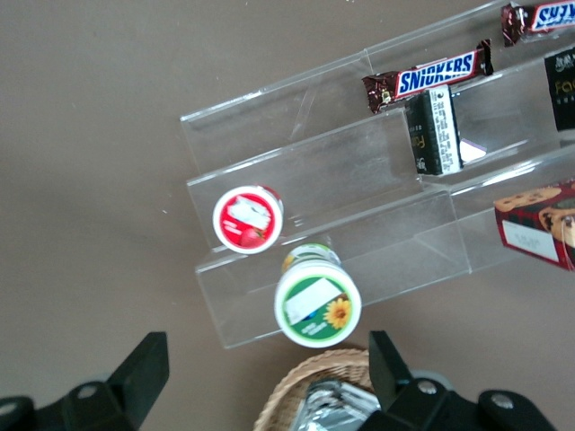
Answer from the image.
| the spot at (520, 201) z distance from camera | 27 centimetres |
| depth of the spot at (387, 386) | 11 centimetres |
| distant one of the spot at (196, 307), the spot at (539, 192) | the spot at (196, 307) |
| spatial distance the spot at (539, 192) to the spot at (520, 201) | 2 centimetres |
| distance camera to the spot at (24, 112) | 44 centimetres |
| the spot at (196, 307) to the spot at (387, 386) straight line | 39 centimetres |
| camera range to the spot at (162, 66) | 43 centimetres |
